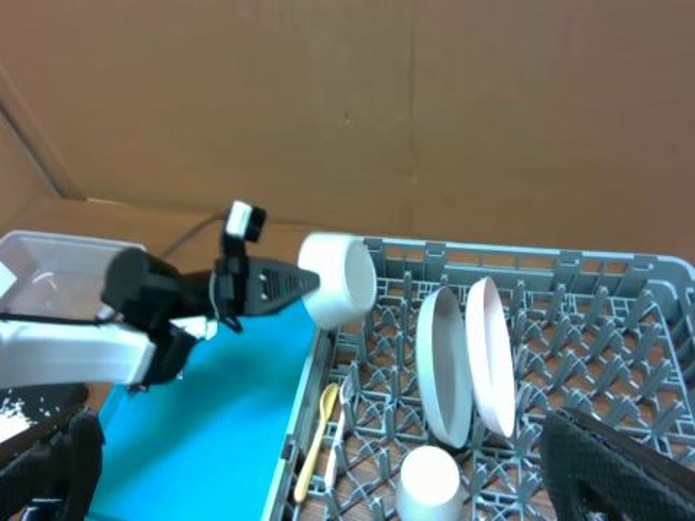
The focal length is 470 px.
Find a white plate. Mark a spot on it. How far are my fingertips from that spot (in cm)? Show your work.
Where the fingertips would meet: at (318, 430), depth: about 9.5 cm
White plate: at (445, 410), depth: about 51.8 cm
Ahead = object depth - fingertip depth = 51.8 - 9.5 = 42.3 cm
Right of the fingertips: about 13.9 cm
Down from the fingertips: about 13.4 cm
Straight-line distance = sqrt(ahead^2 + right^2 + down^2) = sqrt(42.3^2 + 13.9^2 + 13.4^2) = 46.5 cm
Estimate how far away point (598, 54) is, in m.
0.55
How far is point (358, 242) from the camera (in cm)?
55.6
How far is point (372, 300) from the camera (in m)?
0.57
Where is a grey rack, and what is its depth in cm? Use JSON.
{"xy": [621, 356], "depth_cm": 63.6}
